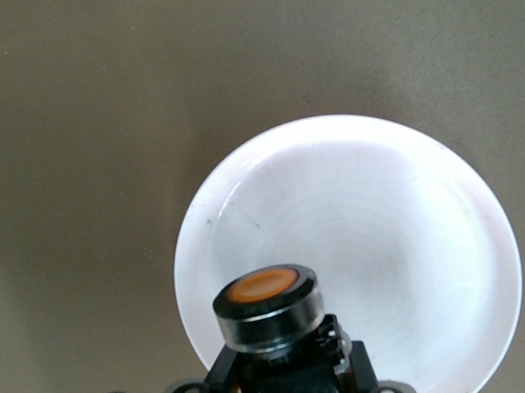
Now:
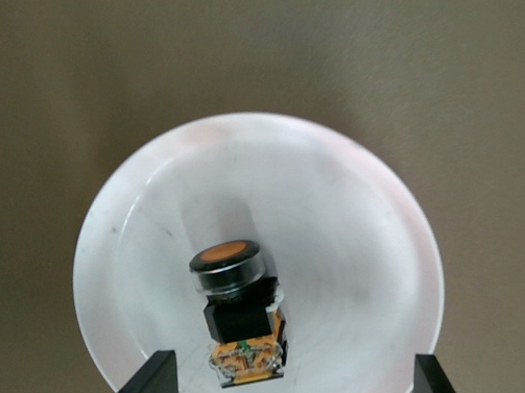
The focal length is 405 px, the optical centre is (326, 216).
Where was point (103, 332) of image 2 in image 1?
[197, 313]
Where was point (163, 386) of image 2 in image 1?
on the gripper
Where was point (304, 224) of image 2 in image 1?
[383, 220]
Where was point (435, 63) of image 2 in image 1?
[520, 63]
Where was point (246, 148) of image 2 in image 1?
[332, 147]
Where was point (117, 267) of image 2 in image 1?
[210, 255]
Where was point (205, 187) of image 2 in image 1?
[291, 183]
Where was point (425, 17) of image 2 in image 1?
[511, 18]
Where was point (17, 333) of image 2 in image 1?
[122, 310]
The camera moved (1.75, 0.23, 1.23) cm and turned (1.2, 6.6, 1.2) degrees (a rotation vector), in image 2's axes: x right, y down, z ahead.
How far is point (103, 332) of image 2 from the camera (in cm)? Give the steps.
Same point in image 1: (197, 313)
Lens distortion: small
With the camera's turn undone = (197, 313) rotated by (-1.2, -6.6, -1.2) degrees = (145, 330)
Disparity in x = 145 - 103 = 42 px
Pixels from centre = 145 - 326 = -181 px
Depth = (focal length × move right - pixels from centre × move ahead) / disparity = (405 × 1.75 - (-181) × 1.23) / 42 = (708.75 - (-222.63)) / 42 = 931.38 / 42 = 22.2 cm
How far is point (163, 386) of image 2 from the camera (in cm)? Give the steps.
Same point in image 1: it moves with the camera, so can't triangulate
Estimated depth ≈ 13.7 cm
